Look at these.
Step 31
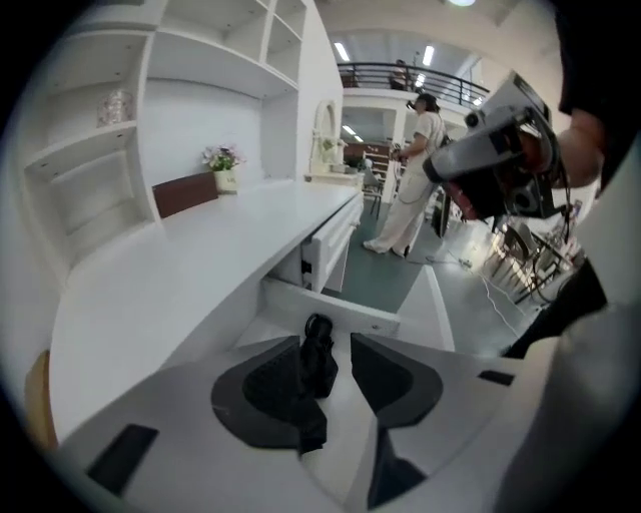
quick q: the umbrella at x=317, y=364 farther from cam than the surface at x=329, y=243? no
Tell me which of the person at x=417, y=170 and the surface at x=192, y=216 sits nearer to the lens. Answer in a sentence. The surface at x=192, y=216 sits closer.
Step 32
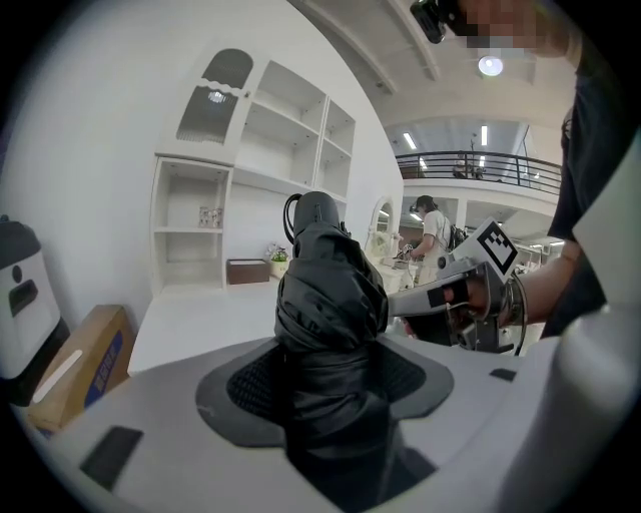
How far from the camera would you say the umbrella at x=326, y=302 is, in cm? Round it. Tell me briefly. About 8 cm.
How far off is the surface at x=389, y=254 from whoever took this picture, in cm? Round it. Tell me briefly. Estimated at 177 cm.
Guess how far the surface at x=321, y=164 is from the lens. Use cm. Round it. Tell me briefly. 103 cm or so.
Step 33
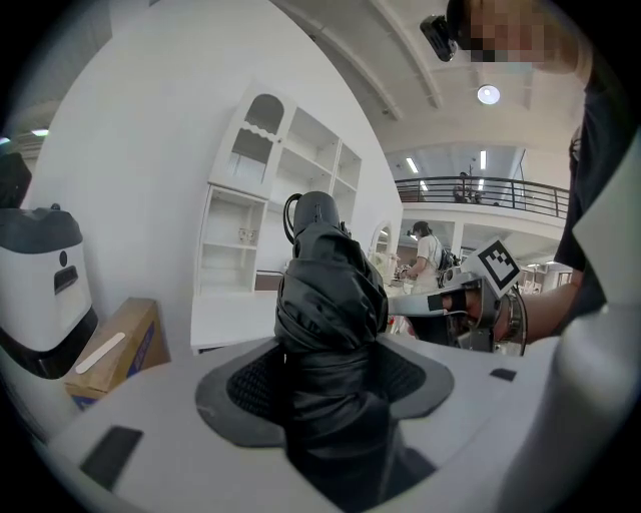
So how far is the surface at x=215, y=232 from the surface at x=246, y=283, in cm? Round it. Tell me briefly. About 35 cm, straight-line.
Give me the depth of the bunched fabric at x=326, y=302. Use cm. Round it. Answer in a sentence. The bunched fabric at x=326, y=302 sits about 8 cm away.
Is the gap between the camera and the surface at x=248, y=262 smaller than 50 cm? no
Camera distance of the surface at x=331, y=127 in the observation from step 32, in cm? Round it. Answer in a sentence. I'd say 95 cm.
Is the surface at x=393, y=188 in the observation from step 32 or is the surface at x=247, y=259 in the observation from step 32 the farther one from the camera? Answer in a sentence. The surface at x=393, y=188 in the observation from step 32 is more distant.
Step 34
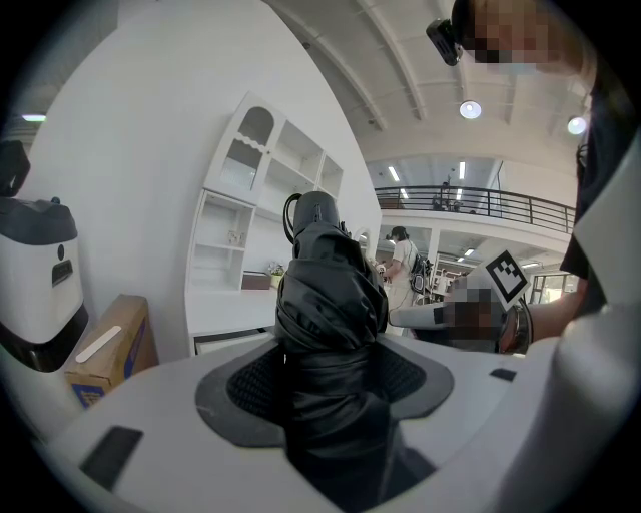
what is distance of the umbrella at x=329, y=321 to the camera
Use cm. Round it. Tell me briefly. Maybe 8 cm.
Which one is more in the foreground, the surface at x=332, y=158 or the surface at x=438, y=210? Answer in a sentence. The nearer one is the surface at x=332, y=158.
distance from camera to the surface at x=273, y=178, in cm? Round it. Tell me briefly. About 107 cm.
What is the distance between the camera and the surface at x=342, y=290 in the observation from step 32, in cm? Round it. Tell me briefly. Somewhere near 8 cm.
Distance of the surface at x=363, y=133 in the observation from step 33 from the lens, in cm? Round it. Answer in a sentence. The camera is 147 cm from the surface at x=363, y=133 in the observation from step 33.
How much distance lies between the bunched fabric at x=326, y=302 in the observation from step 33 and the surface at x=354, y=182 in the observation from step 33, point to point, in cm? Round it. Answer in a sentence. I'd say 132 cm.
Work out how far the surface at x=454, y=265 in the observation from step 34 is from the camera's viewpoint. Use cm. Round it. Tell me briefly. Maybe 360 cm.
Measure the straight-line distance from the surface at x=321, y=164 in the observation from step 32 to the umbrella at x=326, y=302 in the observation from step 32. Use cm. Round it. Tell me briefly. Somewhere around 119 cm.
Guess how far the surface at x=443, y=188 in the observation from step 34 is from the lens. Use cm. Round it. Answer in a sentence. That's 325 cm.
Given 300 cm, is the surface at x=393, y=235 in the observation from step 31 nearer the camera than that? yes
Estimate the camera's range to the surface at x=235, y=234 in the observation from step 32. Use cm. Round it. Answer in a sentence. That's 76 cm.
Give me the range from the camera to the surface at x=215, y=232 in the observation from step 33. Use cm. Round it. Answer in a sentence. It's about 78 cm away.
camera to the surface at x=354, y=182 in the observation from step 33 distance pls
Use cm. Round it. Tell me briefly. Around 119 cm.
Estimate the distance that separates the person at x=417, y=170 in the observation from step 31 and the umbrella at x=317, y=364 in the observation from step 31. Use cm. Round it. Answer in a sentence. They're about 140 cm apart.
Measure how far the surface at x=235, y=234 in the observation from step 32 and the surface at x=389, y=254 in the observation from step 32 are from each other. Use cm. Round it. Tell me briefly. Just about 164 cm.
